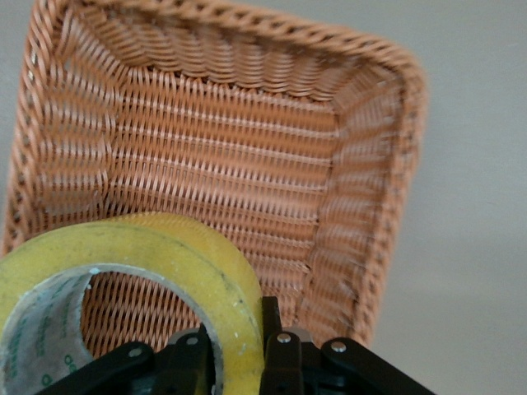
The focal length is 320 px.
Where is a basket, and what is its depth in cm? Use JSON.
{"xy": [266, 125], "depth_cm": 24.1}
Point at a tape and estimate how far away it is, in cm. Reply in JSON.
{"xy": [170, 250], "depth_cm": 10.8}
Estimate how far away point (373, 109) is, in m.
0.212
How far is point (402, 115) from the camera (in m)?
0.194
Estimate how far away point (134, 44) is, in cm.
20.8
